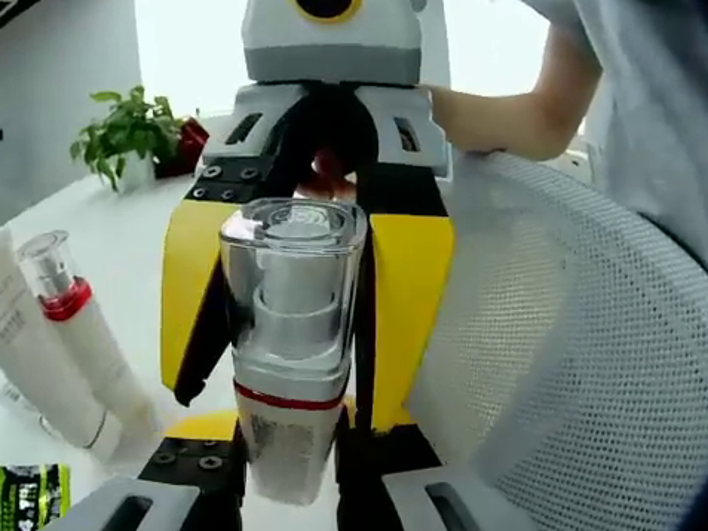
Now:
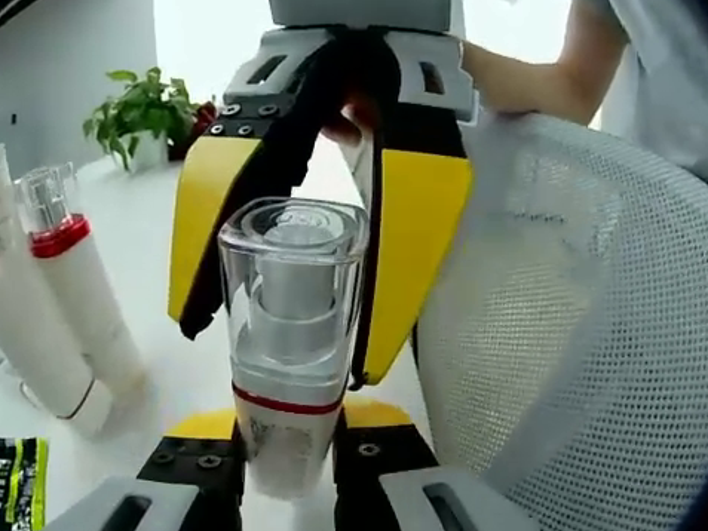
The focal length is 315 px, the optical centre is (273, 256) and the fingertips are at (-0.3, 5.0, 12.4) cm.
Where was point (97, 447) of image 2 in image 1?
[111, 468]
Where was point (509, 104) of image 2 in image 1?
[479, 144]
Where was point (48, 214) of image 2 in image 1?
[55, 283]
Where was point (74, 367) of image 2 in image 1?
[89, 406]
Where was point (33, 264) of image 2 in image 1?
[47, 327]
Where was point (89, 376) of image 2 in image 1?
[101, 411]
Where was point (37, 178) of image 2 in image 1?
[42, 248]
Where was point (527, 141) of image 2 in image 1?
[497, 180]
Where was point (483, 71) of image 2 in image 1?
[452, 115]
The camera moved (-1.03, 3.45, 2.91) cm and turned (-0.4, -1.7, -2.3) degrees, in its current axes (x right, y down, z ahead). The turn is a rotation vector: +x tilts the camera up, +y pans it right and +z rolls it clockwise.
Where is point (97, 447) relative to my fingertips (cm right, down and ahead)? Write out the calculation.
Match in image 1: (111, 468)
Lens distortion: too large to triangulate
Depth by eye ≈ 15.8 cm
Right of the camera ≈ -11.9 cm
Down from the camera ≈ 12.8 cm
From the fingertips = (right, down, depth) - fingertips = (-11.9, 12.8, 15.8) - (-0.3, 5.0, 12.4) = (-11.6, 7.8, 3.4) cm
Between the fingers? no
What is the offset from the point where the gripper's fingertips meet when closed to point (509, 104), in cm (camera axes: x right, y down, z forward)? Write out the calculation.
Match in image 1: (479, 144)
Lens distortion: too large to triangulate
Depth by eye ≈ 17.6 cm
Right of the camera ≈ 18.9 cm
Down from the camera ≈ -12.2 cm
From the fingertips = (right, down, depth) - fingertips = (18.9, -12.2, 17.6) - (-0.3, 5.0, 12.4) = (19.2, -17.2, 5.2) cm
Between the fingers? no
